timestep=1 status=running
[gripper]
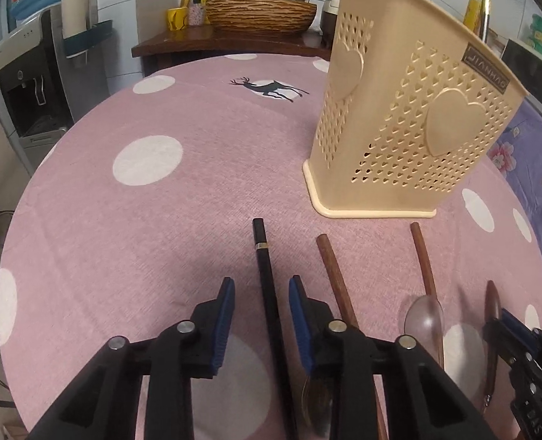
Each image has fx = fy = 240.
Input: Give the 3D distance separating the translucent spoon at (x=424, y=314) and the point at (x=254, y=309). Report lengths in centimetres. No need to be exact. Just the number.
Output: 11
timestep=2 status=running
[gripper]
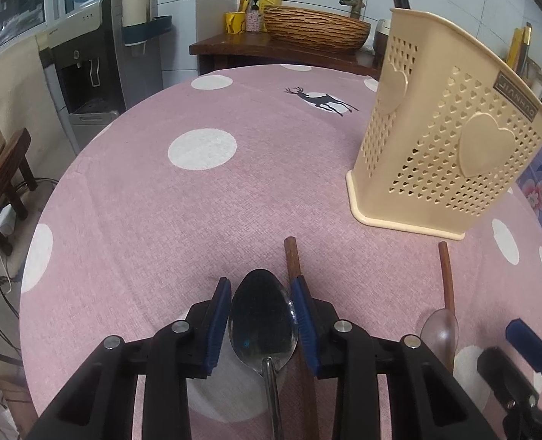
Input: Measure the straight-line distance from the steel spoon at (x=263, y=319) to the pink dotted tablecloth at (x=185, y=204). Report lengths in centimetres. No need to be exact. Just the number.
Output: 11
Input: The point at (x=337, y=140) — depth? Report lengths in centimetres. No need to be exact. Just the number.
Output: 24
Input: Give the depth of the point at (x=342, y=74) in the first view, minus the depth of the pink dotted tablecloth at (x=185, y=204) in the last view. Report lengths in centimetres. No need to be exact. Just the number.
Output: -6
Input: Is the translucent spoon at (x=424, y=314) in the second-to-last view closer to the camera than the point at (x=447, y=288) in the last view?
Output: Yes
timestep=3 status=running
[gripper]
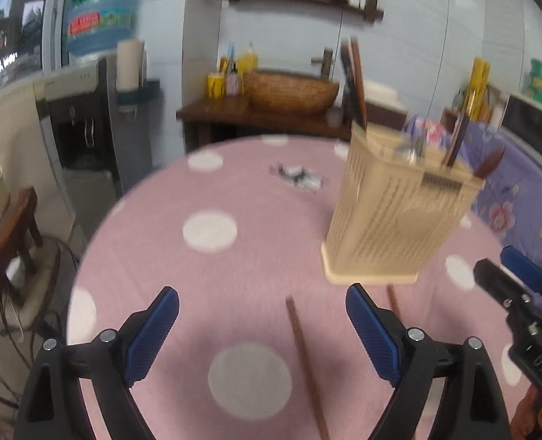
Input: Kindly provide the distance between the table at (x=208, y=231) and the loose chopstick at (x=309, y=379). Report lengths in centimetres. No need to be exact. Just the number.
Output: 21
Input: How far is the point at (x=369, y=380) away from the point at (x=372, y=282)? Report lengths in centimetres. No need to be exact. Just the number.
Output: 12
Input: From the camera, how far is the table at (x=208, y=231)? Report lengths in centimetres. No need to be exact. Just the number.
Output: 29
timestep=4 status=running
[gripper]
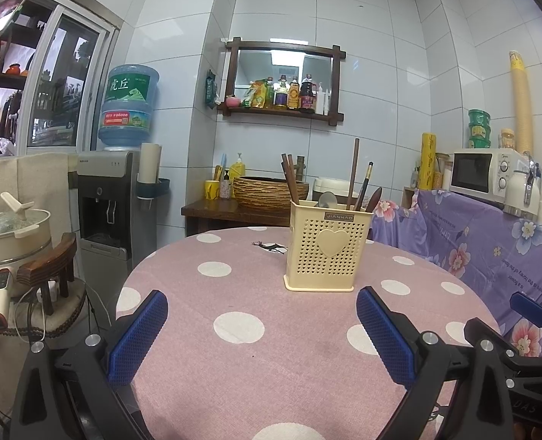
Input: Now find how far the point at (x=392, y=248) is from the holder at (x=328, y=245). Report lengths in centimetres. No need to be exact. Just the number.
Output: 45
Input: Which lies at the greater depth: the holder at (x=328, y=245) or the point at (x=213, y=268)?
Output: point at (x=213, y=268)
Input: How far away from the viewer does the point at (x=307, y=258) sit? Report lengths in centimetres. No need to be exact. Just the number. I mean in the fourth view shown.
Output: 40
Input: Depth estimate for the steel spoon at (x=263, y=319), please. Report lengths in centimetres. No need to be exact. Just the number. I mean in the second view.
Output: 11
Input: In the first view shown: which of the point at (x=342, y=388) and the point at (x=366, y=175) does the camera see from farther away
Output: point at (x=366, y=175)
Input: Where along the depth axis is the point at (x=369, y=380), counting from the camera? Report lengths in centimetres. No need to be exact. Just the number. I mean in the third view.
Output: 16
